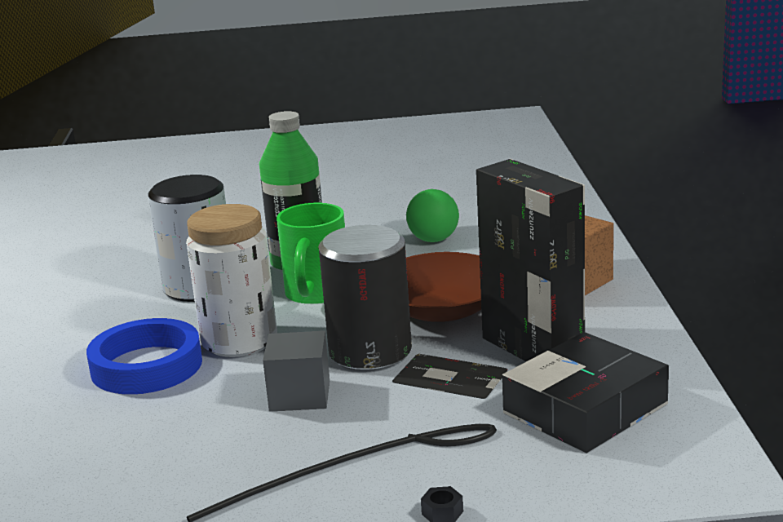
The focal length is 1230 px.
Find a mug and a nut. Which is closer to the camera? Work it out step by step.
Mug: pixel (305, 247), depth ≈ 115.0 cm
Nut: pixel (442, 504), depth ≈ 85.0 cm
Depths: 85.0 < 115.0
Closer: nut
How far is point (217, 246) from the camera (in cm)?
105.7
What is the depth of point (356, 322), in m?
1.04
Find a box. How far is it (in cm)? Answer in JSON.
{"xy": [530, 258], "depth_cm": 101.1}
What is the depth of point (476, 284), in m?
1.19
